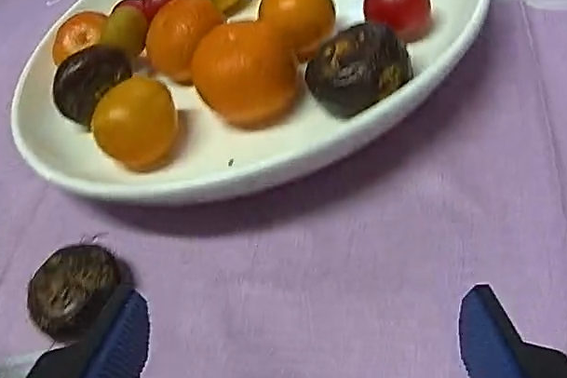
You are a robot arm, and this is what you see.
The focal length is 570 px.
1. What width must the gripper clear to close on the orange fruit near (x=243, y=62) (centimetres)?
4.5 centimetres
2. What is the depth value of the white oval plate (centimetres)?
19.1 centimetres
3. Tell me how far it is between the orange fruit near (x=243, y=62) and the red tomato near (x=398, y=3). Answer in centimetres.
7.4 centimetres
